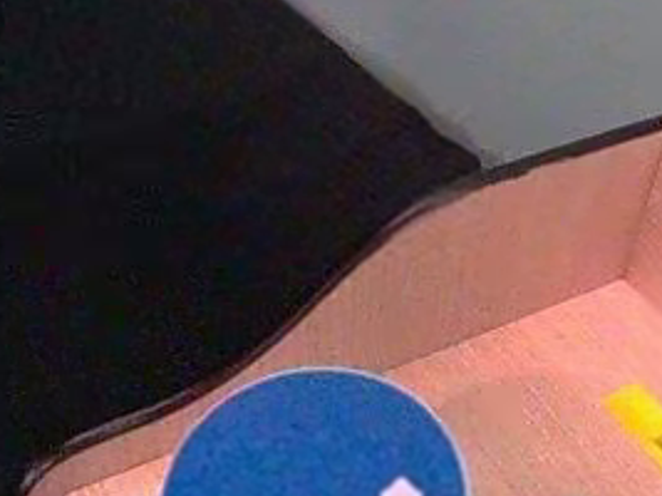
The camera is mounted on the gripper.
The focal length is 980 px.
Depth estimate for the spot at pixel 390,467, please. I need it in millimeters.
154
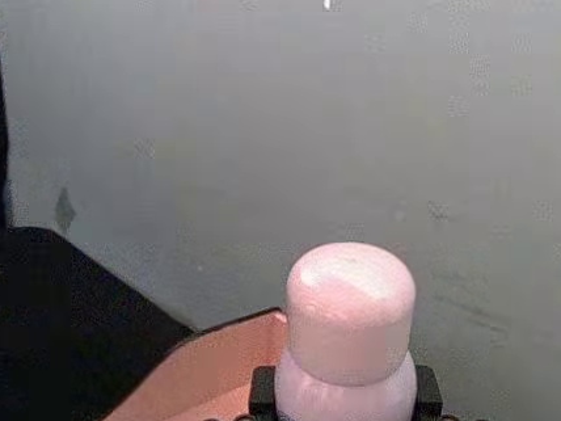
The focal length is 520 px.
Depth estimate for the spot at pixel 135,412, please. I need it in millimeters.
321
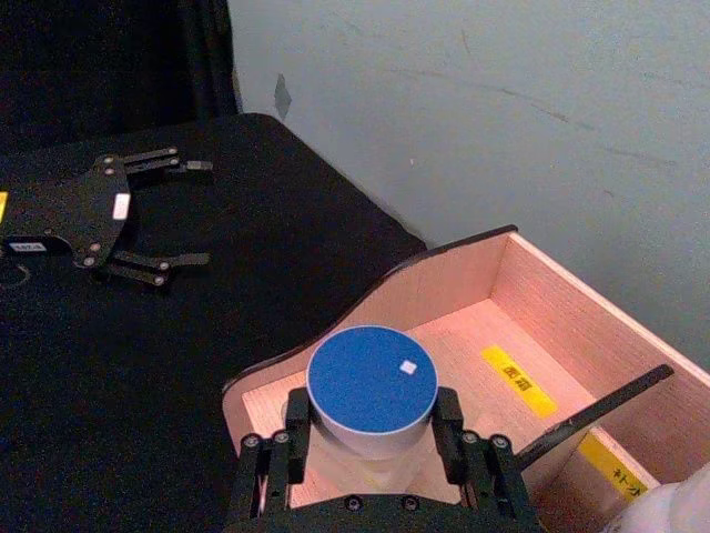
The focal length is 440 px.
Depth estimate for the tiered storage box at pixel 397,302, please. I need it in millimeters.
250
